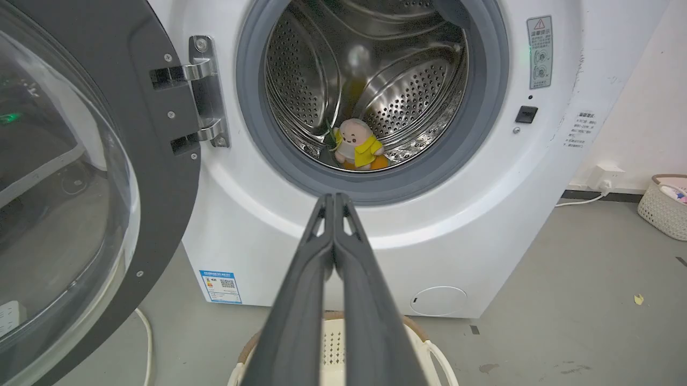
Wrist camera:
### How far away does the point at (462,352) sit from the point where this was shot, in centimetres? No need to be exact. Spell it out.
fifty-four centimetres

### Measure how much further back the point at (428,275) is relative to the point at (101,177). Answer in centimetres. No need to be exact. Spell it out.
twenty-six centimetres

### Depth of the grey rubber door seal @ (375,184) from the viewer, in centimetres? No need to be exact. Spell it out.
forty-four centimetres

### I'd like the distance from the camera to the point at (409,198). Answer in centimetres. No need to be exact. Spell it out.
forty-one centimetres

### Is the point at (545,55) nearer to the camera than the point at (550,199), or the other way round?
the point at (545,55)

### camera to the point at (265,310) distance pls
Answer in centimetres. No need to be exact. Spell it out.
fifty-nine centimetres

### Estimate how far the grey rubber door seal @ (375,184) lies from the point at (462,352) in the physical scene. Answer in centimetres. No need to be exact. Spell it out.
forty-two centimetres

